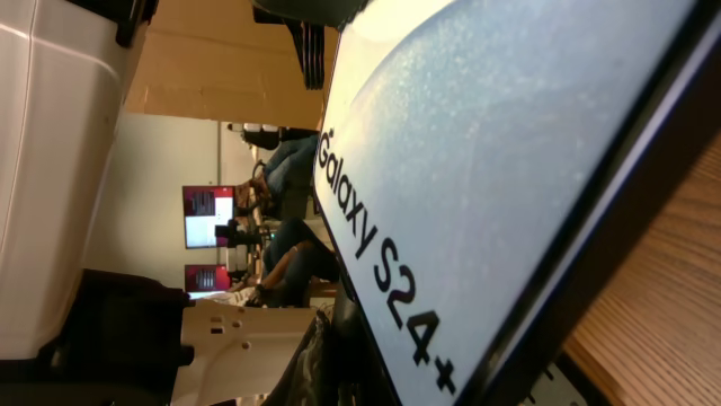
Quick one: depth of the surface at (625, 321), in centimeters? 31.2
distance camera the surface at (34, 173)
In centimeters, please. 15.0
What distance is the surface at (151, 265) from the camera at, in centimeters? 336.3
